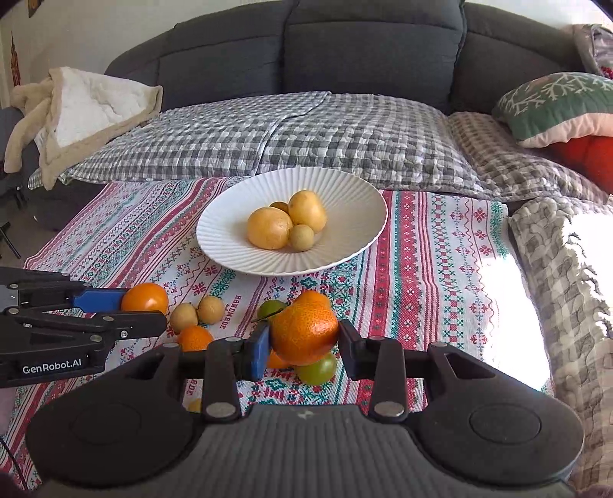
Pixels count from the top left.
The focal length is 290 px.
(1) How far back from the lens is point 196,437? Use cm.
Solution: approx. 4.5 centimeters
(2) How far back from the lens is point 202,364? Use cm.
Solution: approx. 8.6 centimeters
(3) How far back from the lens is point 404,169? Use cm.
Solution: approx. 37.3 centimeters
(4) How far back from the lens is point 214,188? Use cm.
Solution: approx. 43.3 centimeters
(5) How far back from the lens is point 449,272? Use cm.
Solution: approx. 26.4 centimeters
(6) How far back from the lens is point 289,256? Use cm.
Solution: approx. 29.2 centimeters
(7) What's the distance from my viewpoint to point 235,298? Use cm.
Solution: approx. 27.4 centimeters
